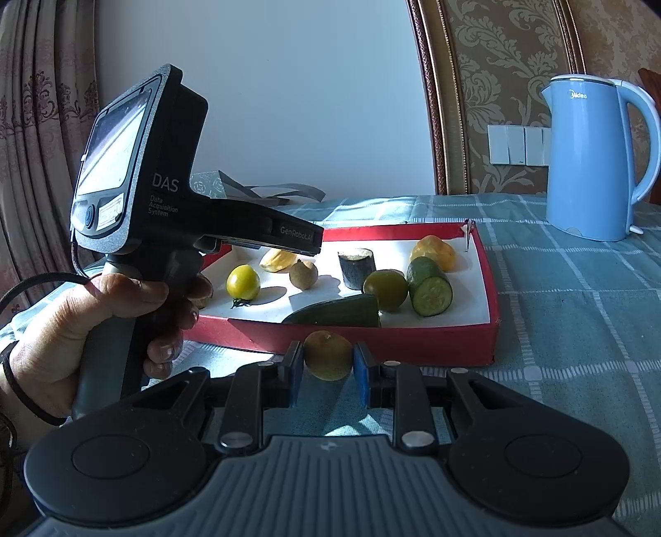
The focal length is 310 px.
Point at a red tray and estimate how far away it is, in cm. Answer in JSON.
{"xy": [439, 345], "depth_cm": 17.7}
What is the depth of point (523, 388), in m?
0.154
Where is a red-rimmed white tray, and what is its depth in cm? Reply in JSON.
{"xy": [460, 336], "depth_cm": 17.0}
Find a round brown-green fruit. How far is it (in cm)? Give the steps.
Pixel: (388, 286)
Endpoints: (372, 272), (401, 303)
Span in pixels = √((401 - 372)² + (303 - 272)²) = 42 px
Actual span ≈ 3.5 cm
Distance = focal length · actual span / span in pixels = 310 · 3.5 / 42 = 25.8 cm
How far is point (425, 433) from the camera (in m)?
0.058
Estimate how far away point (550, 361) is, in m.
0.165
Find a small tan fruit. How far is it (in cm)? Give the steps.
Pixel: (304, 274)
Endpoints: (292, 284), (315, 265)
Span in pixels = √((315 - 292)² + (284 - 265)²) = 30 px
Actual span ≈ 2.9 cm
Distance = focal length · actual span / span in pixels = 310 · 2.9 / 30 = 30.0 cm
